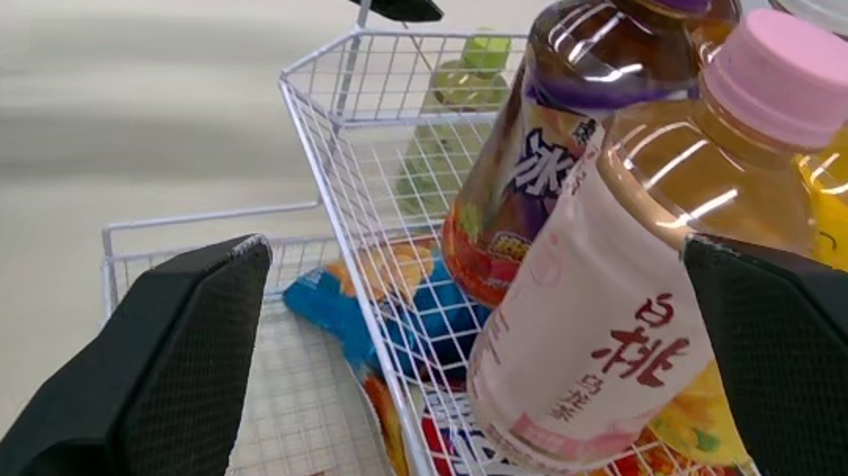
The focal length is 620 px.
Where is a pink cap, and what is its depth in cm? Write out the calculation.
Position in the image: (792, 80)
Edges: (730, 36), (846, 120)
Size in the image = √((846 − 730)² + (120 − 36)²) = 143 px
Actual size ≈ 3.0 cm
Depth = focal length × actual size ÷ size in the image = 620 × 3.0 ÷ 143 = 13.0 cm
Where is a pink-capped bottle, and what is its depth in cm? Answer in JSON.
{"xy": [593, 342], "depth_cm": 16.2}
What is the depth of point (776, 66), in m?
0.125
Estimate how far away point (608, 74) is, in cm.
18.3
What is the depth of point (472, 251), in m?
0.243
